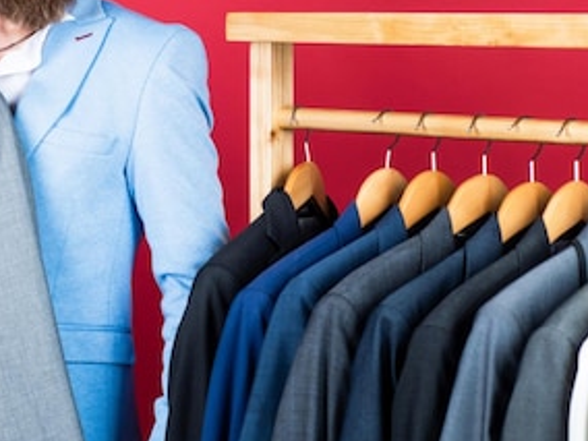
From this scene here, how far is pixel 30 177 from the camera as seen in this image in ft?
7.77

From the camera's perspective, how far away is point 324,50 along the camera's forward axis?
371cm

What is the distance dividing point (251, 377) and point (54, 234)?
1.44 ft

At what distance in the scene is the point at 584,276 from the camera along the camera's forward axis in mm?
2105

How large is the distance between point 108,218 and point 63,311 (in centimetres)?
15

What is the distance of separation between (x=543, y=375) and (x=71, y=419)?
71 cm

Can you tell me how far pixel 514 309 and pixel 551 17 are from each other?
1.31 ft

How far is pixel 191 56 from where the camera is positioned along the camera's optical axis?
95.9 inches

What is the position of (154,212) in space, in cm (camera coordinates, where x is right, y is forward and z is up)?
(-20, 238, 1)

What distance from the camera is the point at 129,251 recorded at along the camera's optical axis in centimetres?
245

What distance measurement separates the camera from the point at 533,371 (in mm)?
1871

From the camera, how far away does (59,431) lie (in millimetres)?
2269

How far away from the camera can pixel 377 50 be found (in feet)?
12.2

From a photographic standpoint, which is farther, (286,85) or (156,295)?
(156,295)

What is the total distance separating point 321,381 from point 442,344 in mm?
171

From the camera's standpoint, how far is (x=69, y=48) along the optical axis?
7.98 feet

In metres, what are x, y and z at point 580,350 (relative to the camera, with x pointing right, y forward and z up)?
(0.32, 1.86, -0.14)

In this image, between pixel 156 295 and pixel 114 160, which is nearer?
pixel 114 160

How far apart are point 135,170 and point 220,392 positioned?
16.4 inches

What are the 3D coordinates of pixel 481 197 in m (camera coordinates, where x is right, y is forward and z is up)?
(0.25, 2.28, 0.03)

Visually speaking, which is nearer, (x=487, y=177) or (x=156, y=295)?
(x=487, y=177)
